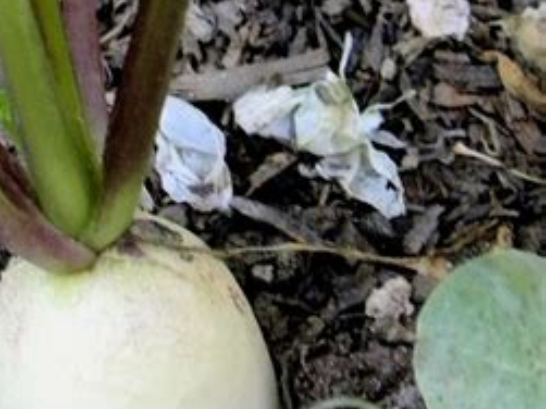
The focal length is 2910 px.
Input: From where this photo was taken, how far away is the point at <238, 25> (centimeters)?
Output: ~73.1 cm.
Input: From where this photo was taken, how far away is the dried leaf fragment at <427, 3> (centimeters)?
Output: ~72.5 cm.
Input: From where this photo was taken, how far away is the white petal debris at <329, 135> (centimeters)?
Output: ~68.3 cm.
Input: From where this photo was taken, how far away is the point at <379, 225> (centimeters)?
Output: ~68.7 cm.
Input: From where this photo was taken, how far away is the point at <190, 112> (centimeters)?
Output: ~68.9 cm.
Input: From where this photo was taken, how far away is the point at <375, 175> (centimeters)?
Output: ~68.6 cm.
